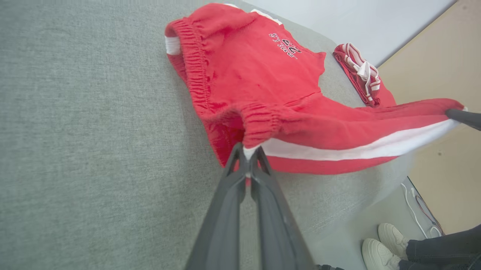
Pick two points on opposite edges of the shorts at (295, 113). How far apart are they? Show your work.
Actual size ≈ 25.4 cm
Opposite edges: (167, 55), (394, 158)
Size in the image = sqrt((394 - 167)^2 + (158 - 55)^2) = 249 px
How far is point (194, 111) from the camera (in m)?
0.178
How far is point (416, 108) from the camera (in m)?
0.231
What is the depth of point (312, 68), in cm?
32.7
